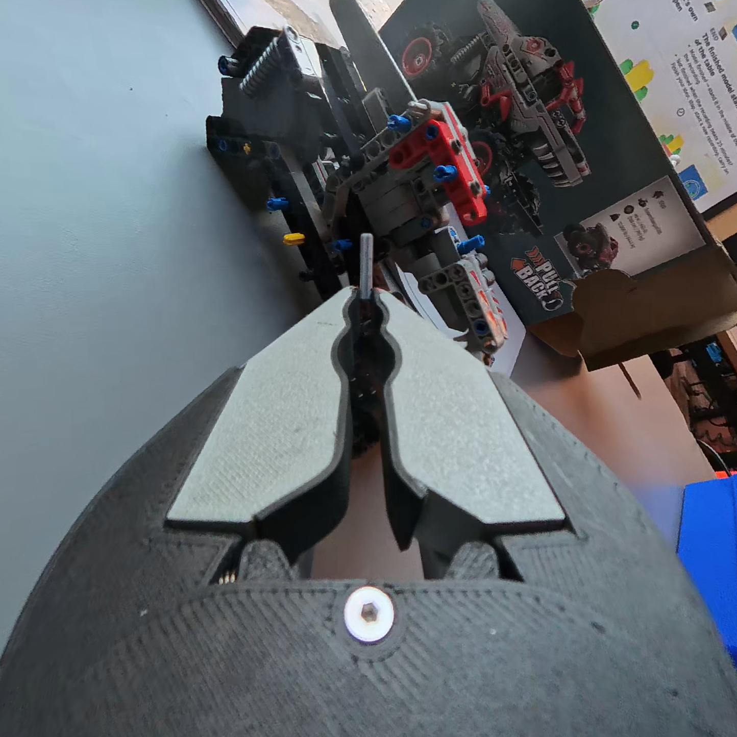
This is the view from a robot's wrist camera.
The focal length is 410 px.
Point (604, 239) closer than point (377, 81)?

No

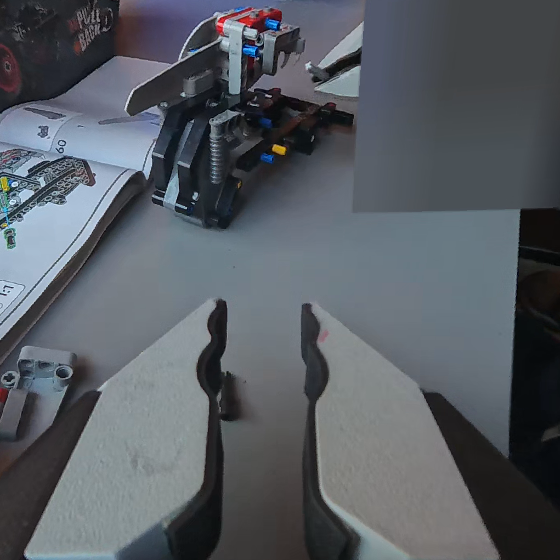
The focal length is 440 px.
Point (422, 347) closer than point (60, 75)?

Yes

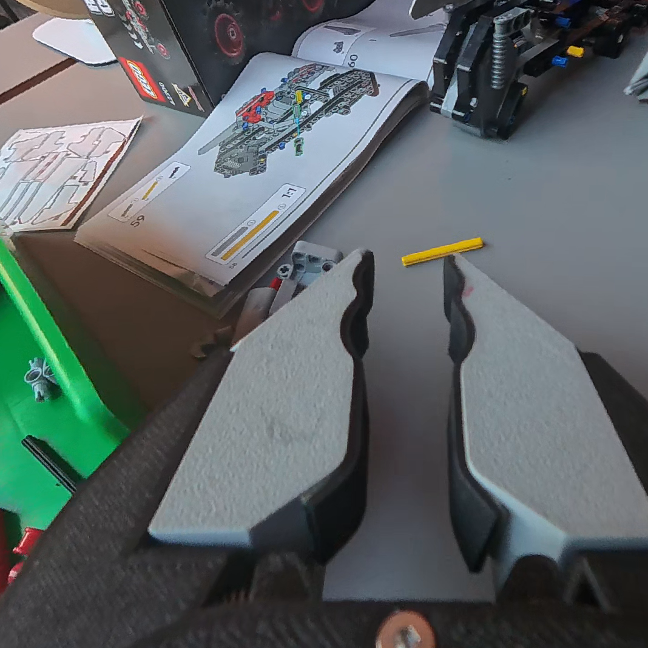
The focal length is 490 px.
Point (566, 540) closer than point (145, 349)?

Yes

